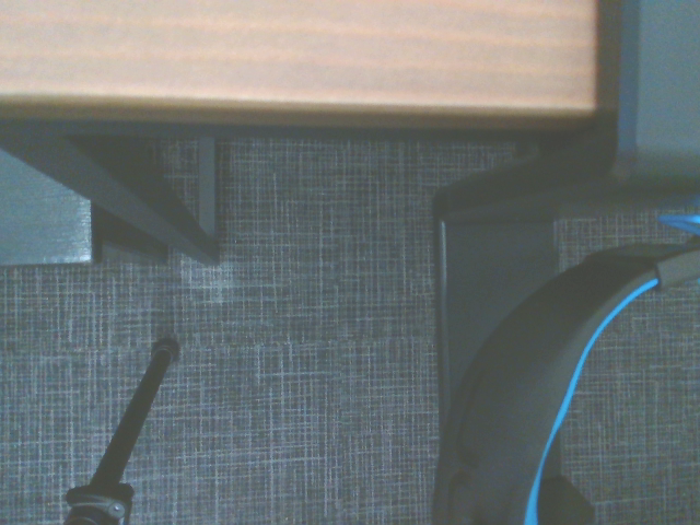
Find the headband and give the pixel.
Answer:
(569, 373)

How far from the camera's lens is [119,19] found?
0.338 ft

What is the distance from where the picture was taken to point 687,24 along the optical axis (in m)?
0.107

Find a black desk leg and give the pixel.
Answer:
[492, 275]

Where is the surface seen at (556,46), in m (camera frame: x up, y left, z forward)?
(0.037, -0.035, 0.113)

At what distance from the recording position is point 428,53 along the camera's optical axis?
11.0 centimetres

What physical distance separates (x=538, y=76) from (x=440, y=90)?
0.057 ft

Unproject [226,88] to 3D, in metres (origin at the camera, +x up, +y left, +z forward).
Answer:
(0.028, 0.020, 0.106)

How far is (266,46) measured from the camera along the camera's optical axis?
4.18 inches

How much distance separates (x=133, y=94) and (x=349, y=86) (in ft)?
0.111

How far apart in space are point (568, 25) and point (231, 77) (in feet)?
0.188

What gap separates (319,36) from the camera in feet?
0.352

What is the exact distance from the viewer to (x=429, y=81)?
110 mm

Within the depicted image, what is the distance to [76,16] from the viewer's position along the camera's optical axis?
0.335 ft

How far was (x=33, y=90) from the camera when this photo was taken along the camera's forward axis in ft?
0.335
